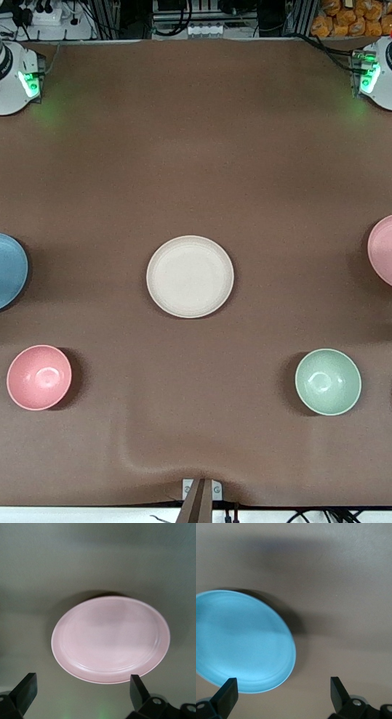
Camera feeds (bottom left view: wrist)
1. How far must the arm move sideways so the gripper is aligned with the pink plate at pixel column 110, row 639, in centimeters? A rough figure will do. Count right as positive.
4
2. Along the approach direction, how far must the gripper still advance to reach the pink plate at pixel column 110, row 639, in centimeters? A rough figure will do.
12
